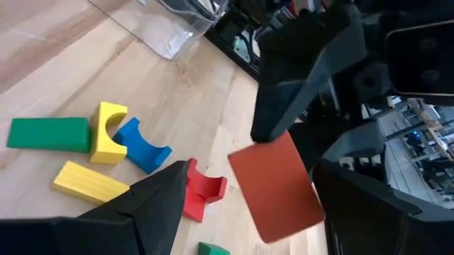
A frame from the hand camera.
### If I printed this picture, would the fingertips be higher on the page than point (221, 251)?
yes

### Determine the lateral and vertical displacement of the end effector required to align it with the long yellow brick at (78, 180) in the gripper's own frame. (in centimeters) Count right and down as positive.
-15.1, +6.5

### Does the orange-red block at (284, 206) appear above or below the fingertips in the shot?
below

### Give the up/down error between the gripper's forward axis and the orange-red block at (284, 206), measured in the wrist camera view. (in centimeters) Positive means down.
+1.1

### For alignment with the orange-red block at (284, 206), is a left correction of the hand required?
no

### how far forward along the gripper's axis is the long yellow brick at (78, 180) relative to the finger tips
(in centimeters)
8.6

